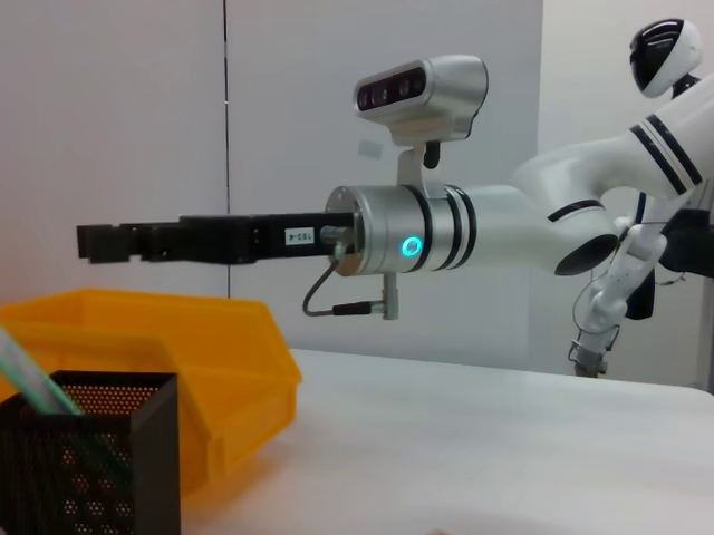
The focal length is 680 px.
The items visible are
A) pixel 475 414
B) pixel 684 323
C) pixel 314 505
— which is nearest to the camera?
pixel 314 505

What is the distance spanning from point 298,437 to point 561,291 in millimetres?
2036

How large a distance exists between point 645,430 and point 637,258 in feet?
4.513

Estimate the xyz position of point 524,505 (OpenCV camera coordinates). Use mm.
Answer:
(121, 163, 476)

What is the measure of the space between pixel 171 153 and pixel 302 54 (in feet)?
0.675

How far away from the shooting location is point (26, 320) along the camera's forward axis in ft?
1.799

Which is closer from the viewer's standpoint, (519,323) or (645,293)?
(519,323)

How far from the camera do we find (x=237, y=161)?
894 millimetres

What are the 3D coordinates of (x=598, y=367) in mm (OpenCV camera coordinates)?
(736, 287, 2028)

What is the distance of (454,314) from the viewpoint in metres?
0.852

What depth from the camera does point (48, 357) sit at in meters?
0.467

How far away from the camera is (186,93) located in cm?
83.8

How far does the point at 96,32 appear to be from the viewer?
2.318ft

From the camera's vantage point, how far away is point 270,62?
2.834ft

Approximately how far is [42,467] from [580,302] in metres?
2.037

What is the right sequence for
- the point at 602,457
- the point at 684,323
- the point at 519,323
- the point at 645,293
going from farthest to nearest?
the point at 684,323, the point at 645,293, the point at 519,323, the point at 602,457

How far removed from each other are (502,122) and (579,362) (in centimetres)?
141.1

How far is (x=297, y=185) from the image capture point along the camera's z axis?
0.879m

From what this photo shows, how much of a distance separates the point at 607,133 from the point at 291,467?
212.3 cm

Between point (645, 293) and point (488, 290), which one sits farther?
point (645, 293)

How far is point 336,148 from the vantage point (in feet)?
2.819

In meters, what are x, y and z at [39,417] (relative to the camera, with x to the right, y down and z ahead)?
(-0.146, 0.069, 0.324)

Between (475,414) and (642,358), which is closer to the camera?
(475,414)
